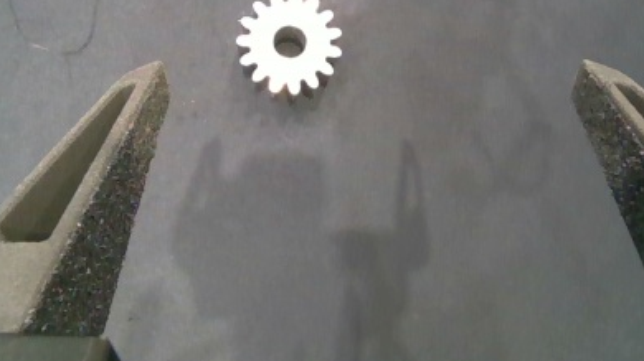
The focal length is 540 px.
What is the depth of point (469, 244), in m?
0.28
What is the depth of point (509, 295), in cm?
28.2
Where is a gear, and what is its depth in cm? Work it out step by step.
Position in the image: (289, 37)
Edge pixels: (252, 79), (321, 10)
Apparent size = √((321 − 252)² + (79 − 10)²) = 98 px
Actual size ≈ 4.6 cm
Depth = focal length × actual size / apparent size = 540 × 4.6 / 98 = 25.3 cm
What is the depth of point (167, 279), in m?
0.27
